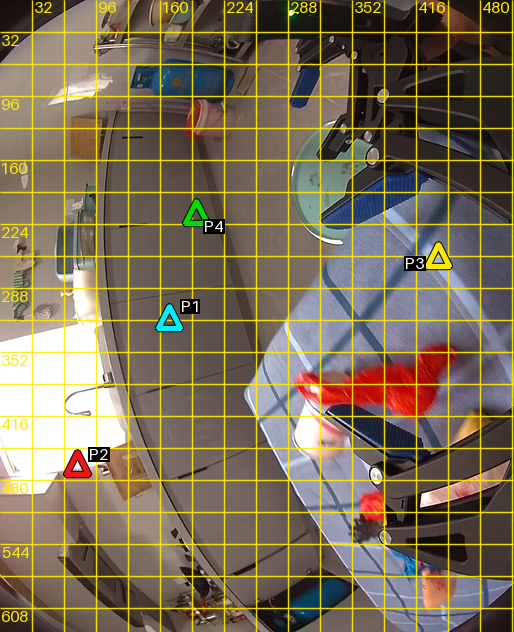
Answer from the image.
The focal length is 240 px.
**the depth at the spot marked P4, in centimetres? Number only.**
129.5

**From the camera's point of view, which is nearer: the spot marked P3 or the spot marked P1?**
spot marked P3

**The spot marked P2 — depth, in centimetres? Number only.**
104.7

